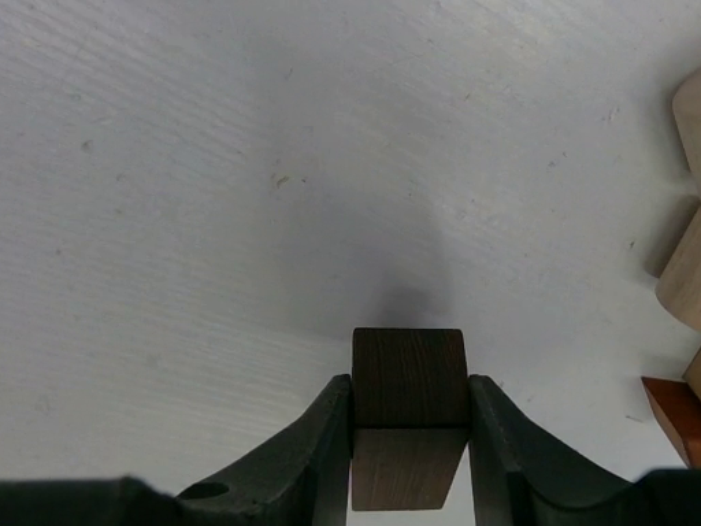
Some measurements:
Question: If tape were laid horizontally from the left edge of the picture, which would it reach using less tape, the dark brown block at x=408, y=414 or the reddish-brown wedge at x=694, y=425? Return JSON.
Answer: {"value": "the dark brown block"}

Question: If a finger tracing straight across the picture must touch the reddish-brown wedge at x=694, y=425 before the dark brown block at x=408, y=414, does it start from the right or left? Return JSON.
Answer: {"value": "right"}

